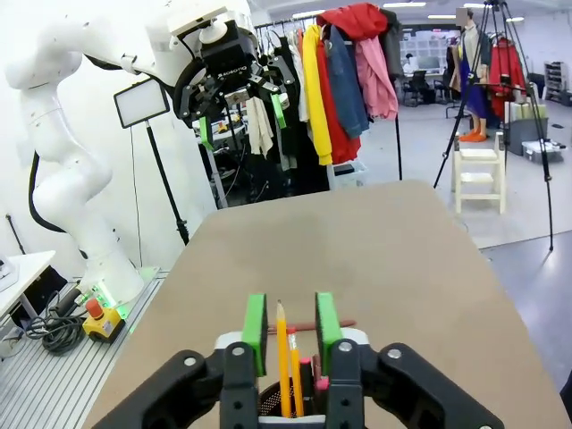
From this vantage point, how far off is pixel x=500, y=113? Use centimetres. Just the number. 308.5
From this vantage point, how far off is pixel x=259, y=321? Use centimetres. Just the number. 12.3
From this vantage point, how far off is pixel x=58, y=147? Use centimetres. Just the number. 63.8
